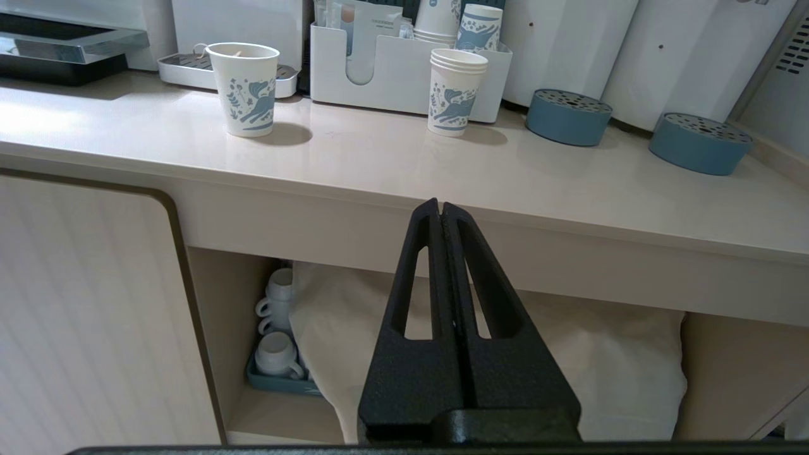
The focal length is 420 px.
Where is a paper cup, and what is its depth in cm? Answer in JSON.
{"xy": [478, 32], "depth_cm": 56.8}
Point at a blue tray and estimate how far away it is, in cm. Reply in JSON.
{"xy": [265, 383], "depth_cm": 74.2}
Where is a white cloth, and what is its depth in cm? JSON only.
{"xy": [610, 340], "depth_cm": 69.1}
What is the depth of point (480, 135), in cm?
58.9
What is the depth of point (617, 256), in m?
0.444
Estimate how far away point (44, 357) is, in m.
0.569
